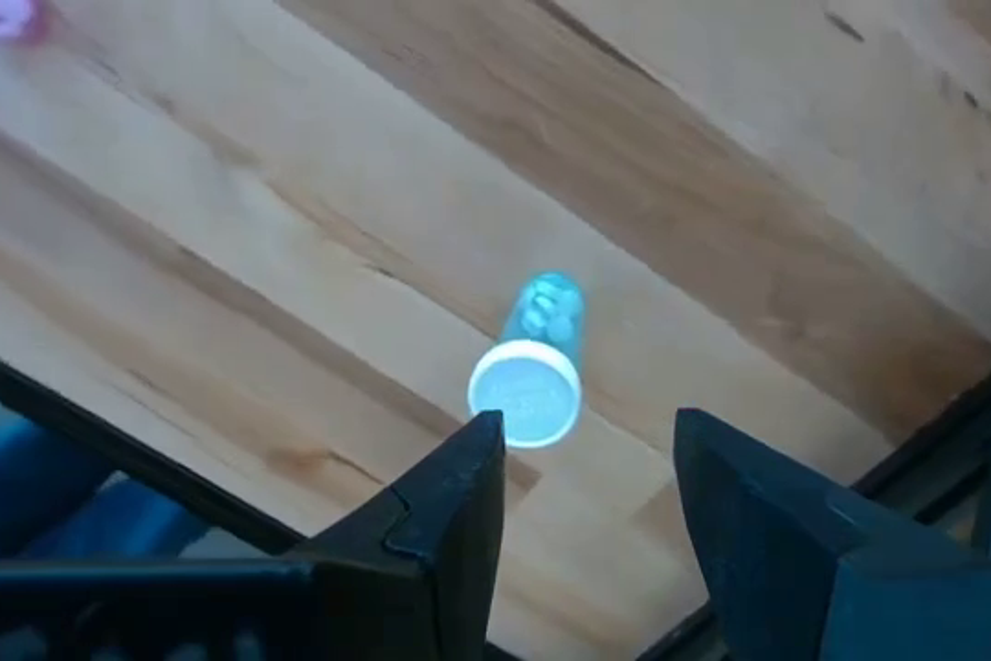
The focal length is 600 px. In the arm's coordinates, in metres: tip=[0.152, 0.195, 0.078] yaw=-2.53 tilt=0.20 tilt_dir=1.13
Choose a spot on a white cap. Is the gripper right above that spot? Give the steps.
White cap: at (523, 382)
Where the gripper would land: (626, 269)
Offset right in the picture ≈ -0.020 m
Offset up in the picture ≈ -0.006 m
Picture right, in the arm's axes = (cos(yaw), sin(yaw)) = (cos(-2.53), sin(-2.53)) = (-0.819, -0.574)
Picture up, in the arm's axes = (-sin(yaw), cos(yaw)) = (0.574, -0.819)
Move = offset right · picture right + offset up · picture up = -0.020 · (-0.819, -0.574) + (-0.006) · (0.574, -0.819) = (0.013, 0.016) m
Target = tip + move = (0.152, 0.195) + (0.013, 0.016) = (0.165, 0.211) m
Length of the move = √(0.013² + 0.016²) = 0.021 m
Lined up (within 0.02 m)? 0.021 ≥ 0.02, so no
